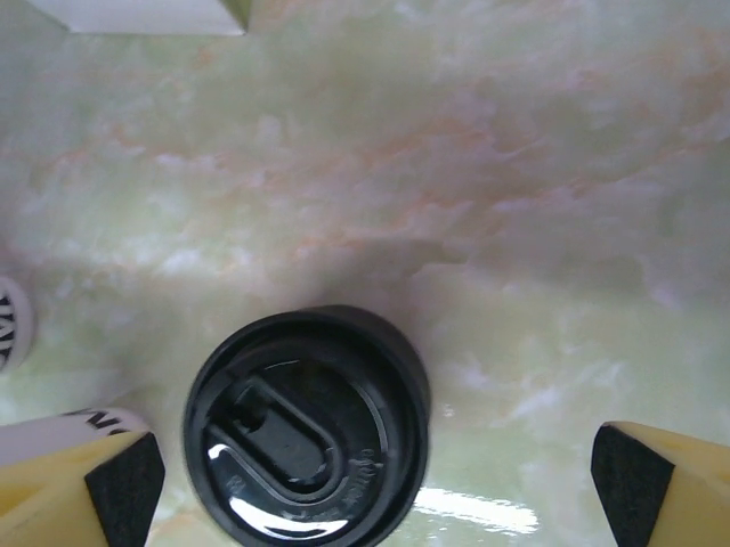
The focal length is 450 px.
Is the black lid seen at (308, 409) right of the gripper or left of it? left
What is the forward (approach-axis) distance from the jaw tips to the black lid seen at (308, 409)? approximately 43 mm
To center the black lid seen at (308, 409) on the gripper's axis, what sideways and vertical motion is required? 21 mm left, 28 mm down
